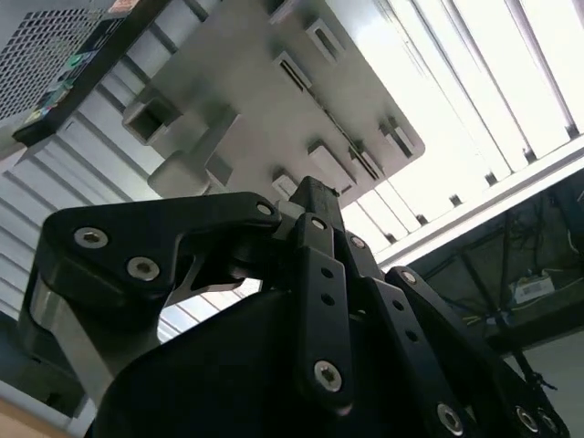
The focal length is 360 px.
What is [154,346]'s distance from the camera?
7.4 centimetres

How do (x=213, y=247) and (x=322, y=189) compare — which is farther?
(x=322, y=189)

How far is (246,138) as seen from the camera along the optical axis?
34.8cm

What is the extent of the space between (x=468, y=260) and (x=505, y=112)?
1125mm

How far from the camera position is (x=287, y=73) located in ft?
0.972

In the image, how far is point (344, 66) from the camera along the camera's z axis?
0.310 metres

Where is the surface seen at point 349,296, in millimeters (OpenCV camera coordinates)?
(18, 25, 111)

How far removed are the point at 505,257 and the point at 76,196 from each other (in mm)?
1223

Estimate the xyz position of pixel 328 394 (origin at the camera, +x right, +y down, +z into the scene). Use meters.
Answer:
(0.007, 0.031, 0.062)

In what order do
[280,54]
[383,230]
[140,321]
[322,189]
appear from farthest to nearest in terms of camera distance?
[383,230] → [280,54] → [322,189] → [140,321]

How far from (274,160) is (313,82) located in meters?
0.083

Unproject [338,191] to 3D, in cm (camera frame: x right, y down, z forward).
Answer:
(4.9, -2.5, 36.5)

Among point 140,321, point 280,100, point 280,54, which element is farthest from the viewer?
point 280,100

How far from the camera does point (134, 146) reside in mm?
365

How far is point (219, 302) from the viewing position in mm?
479

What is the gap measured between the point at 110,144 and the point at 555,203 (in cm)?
139.0

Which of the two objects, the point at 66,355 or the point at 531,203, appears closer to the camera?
the point at 66,355

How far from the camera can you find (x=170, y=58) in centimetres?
31.5

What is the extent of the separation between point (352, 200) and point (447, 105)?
0.414 feet

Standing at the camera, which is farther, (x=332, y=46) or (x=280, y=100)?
(x=280, y=100)

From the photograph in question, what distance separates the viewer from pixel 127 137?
0.361 meters

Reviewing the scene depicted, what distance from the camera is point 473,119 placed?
0.337 meters

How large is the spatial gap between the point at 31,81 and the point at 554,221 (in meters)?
1.516
